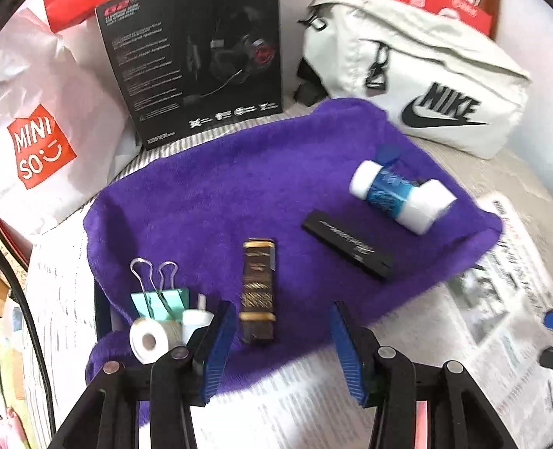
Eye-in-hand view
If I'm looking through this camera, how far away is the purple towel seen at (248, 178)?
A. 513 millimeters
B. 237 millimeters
B
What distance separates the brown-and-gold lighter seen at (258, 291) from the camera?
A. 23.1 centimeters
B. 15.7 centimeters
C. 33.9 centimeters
B
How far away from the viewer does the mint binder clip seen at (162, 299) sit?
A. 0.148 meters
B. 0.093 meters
A
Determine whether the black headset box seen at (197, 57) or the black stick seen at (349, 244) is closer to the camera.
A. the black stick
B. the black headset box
A
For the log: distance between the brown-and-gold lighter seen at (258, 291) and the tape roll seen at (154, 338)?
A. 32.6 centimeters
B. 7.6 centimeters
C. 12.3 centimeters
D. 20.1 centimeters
B
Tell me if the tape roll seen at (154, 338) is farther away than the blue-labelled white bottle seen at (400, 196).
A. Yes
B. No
B
